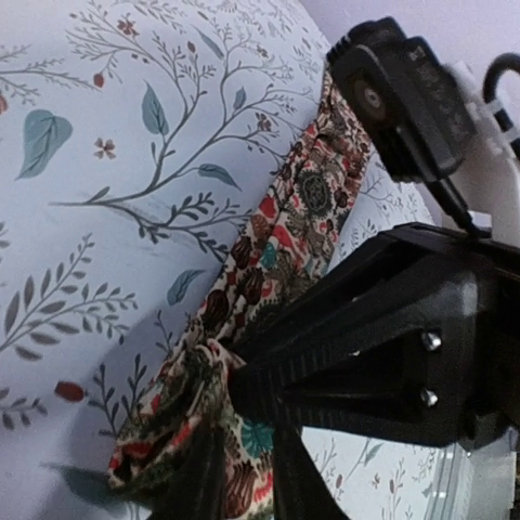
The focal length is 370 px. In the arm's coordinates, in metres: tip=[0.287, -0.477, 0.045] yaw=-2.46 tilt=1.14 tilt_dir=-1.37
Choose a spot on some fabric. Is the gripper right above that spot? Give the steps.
Fabric: pixel (284, 249)
Spot straight below the gripper: (173, 438)
Error right in the picture ≈ 0.050 m
Error up in the picture ≈ 0.090 m
Picture right, in the arm's axes = (cos(yaw), sin(yaw)) = (cos(-2.46), sin(-2.46)) = (-0.777, -0.630)
Picture up, in the arm's axes = (-sin(yaw), cos(yaw)) = (0.630, -0.777)
Move = error right × picture right + error up × picture up = 0.050 × (-0.777, -0.630) + 0.090 × (0.630, -0.777) = (0.018, -0.101) m
Goal = tip + move = (0.287, -0.477) + (0.018, -0.101) = (0.305, -0.578) m
Length of the move = √(0.018² + (-0.101)²) = 0.103 m
Lined up (within 0.02 m)? 0.103 ≥ 0.02, so no
